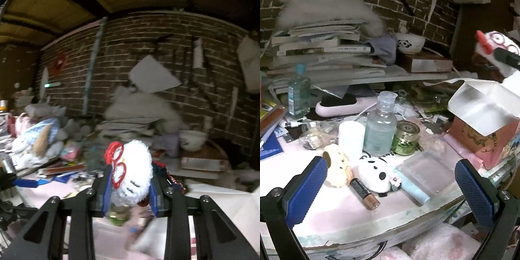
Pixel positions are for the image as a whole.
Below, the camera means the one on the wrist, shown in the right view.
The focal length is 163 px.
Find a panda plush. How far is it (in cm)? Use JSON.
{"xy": [375, 174], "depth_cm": 19.6}
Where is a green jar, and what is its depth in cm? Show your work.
Pixel: (406, 138)
Edges: (402, 155), (411, 121)
Apparent span = √((411 − 402)² + (155 − 121)²) = 35 px
True span ≈ 6.2 cm
Distance from the camera = focal length × true span / apparent span = 163 × 6.2 / 35 = 28.9 cm
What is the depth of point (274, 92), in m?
0.301
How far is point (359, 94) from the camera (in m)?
0.413
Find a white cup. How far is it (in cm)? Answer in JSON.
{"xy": [351, 138], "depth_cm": 22.8}
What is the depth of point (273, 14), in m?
0.441
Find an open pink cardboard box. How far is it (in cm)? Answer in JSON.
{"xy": [490, 123], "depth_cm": 22.4}
